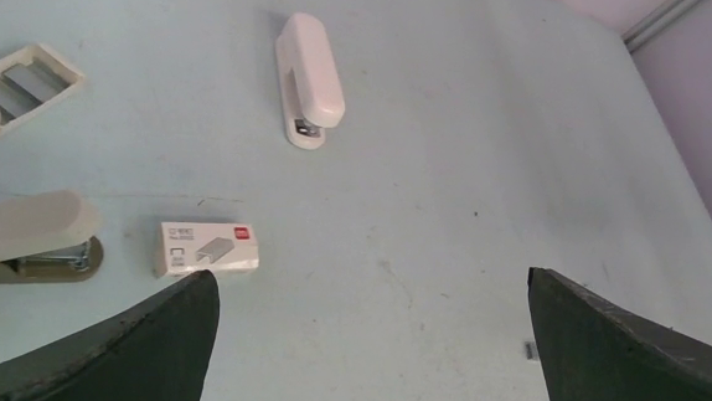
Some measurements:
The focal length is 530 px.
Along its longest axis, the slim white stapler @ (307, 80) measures 10.4 centimeters.
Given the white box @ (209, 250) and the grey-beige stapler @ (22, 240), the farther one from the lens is the white box.
